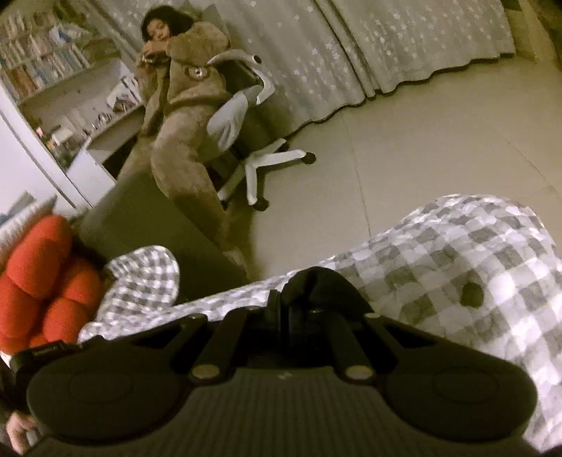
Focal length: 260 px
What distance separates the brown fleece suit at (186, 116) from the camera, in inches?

30.8 inches

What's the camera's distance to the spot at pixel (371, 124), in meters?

1.137 meters

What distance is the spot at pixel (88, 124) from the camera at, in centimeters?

111.9 centimeters

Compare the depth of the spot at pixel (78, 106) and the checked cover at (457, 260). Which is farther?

the spot at pixel (78, 106)

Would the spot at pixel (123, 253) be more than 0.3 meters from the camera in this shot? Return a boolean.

true

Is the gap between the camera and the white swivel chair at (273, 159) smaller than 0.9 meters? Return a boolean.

false

